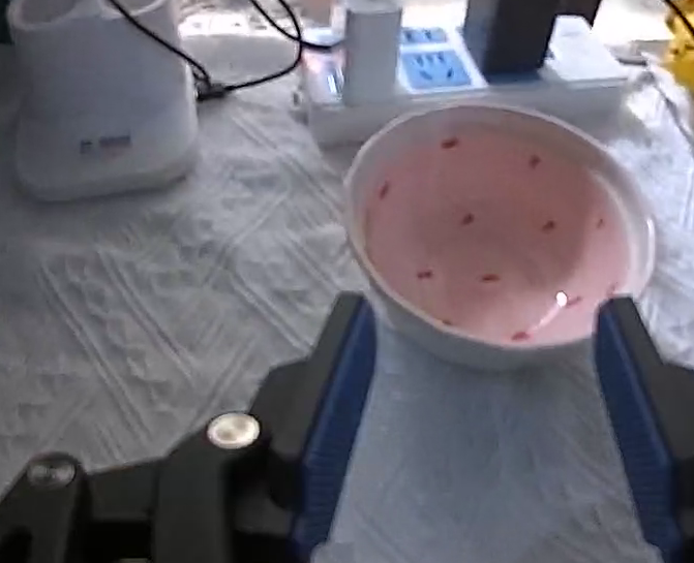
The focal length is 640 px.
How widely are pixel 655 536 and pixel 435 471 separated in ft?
0.52

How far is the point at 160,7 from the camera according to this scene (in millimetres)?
278

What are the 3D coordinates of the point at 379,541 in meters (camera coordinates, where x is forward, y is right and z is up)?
(0.214, 0.008, -0.093)

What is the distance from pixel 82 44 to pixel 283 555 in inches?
10.60

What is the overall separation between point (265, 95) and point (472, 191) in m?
0.14

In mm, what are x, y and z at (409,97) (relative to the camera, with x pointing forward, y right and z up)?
(312, 31, 93)

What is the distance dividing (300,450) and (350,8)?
229 millimetres

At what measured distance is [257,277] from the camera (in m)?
0.28

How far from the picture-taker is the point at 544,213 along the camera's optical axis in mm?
276

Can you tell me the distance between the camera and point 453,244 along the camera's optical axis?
282mm

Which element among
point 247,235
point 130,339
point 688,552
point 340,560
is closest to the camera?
point 688,552

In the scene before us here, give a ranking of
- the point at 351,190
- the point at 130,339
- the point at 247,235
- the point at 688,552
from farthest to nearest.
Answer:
the point at 247,235 → the point at 130,339 → the point at 351,190 → the point at 688,552

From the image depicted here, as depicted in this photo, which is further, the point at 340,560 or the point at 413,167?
the point at 413,167

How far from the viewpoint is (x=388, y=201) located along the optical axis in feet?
0.85

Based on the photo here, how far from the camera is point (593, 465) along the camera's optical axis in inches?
9.02

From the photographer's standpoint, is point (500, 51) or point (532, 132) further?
point (500, 51)

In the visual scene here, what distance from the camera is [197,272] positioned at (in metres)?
0.28

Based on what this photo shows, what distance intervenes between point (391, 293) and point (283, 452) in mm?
126

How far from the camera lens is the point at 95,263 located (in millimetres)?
272

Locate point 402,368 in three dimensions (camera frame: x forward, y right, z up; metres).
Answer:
(0.254, 0.022, -0.035)

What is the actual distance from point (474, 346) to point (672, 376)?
0.377 ft

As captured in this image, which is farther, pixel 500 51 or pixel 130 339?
pixel 500 51

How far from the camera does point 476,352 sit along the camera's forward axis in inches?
8.42
